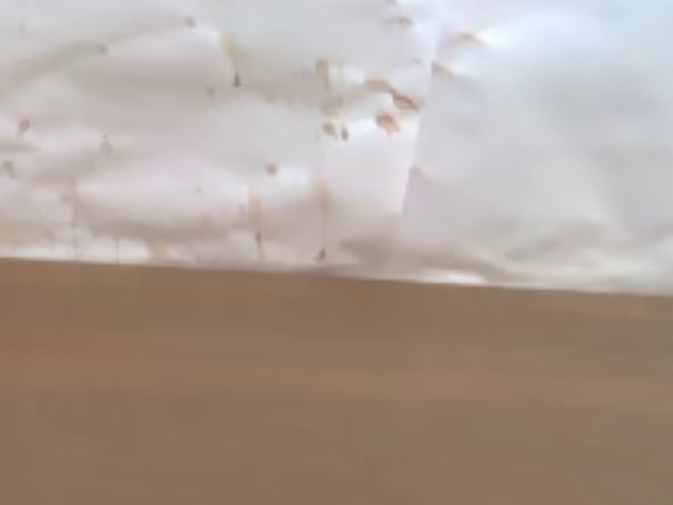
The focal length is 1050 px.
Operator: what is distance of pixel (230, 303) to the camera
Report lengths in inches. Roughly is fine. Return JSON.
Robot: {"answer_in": 24}
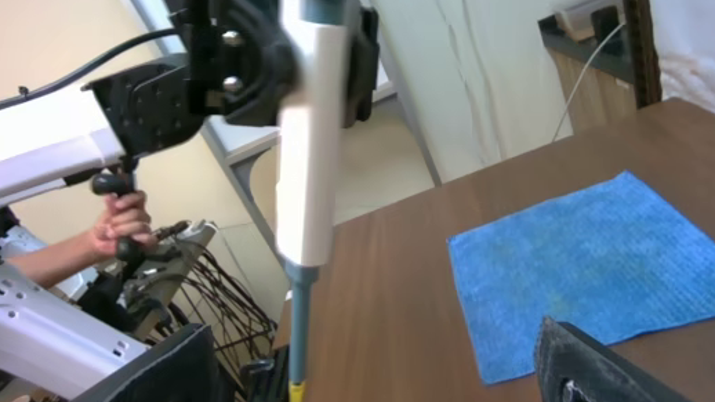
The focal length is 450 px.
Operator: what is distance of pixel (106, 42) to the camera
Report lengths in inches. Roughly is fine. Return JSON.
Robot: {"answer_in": 56}
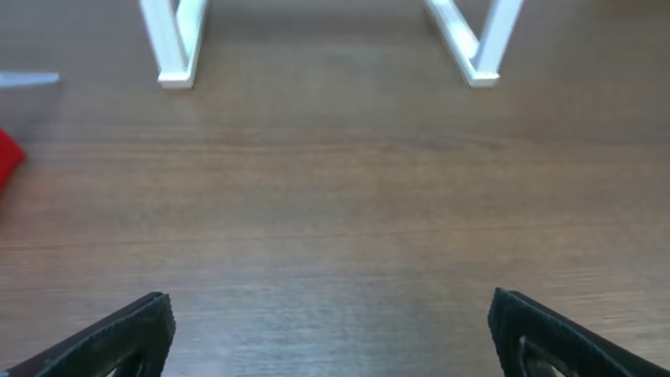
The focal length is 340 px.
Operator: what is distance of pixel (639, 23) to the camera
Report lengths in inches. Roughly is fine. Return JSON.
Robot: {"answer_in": 17}
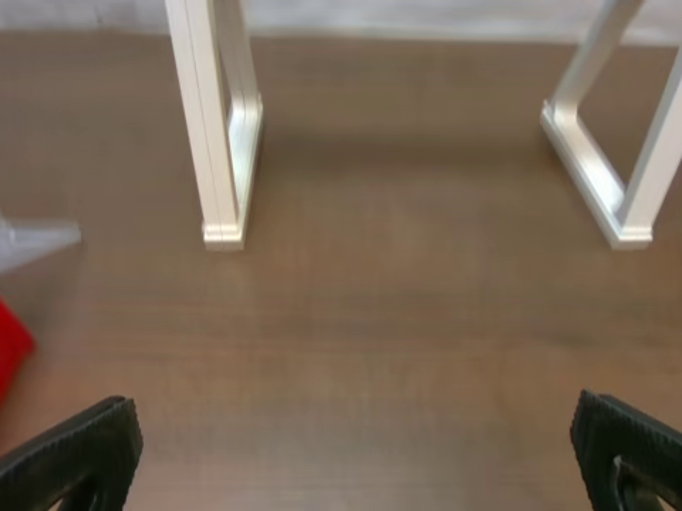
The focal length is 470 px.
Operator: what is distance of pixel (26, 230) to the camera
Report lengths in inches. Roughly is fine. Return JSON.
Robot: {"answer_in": 13}
